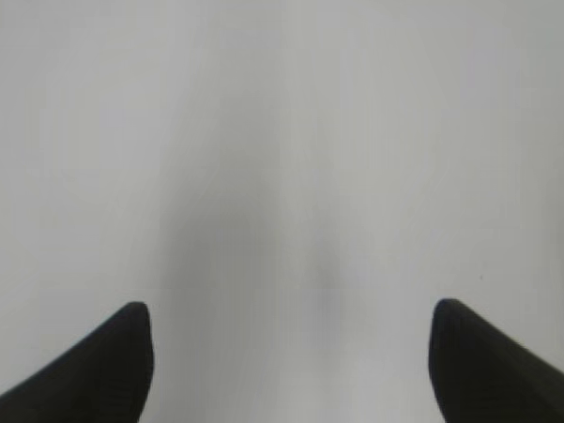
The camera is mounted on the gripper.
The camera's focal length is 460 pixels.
1. In this picture, how far from the camera is point (449,224)? Report lengths in mm. Leave out the unit.
308
2. what is distance of point (95,148) to the camera
Report lengths in mm. Leave out the unit.
354
3. Find the distance between point (37,202) and the camera. Report lengths in mm. Leave out the unit.
345
4. Give me the depth of point (83,321). Report lengths in mm. Leave out the unit.
315
5. What's the z-distance of point (89,253) from the camera? Report lengths in mm. Leave out the unit.
329
6. From the camera, how far is point (117,166)? Report lengths in mm. Leave out the unit.
348
7. Does point (156,136) lie beyond 190 millimeters of the camera?
yes
